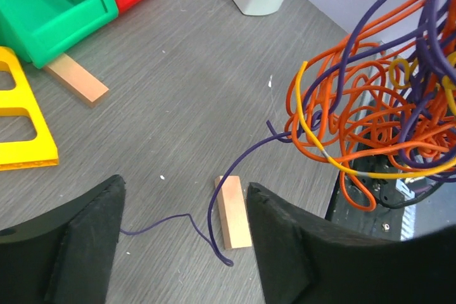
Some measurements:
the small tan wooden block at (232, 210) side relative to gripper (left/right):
Right
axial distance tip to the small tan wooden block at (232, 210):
5 centimetres
